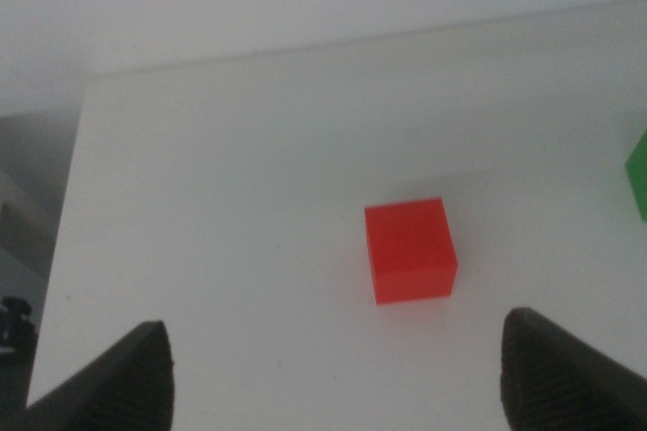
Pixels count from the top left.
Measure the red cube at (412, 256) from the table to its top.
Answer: Its top is 2.1 inches up.
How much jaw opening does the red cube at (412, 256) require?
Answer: I'd estimate 2.0 inches.
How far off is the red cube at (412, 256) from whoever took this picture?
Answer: I'd estimate 13.1 inches.
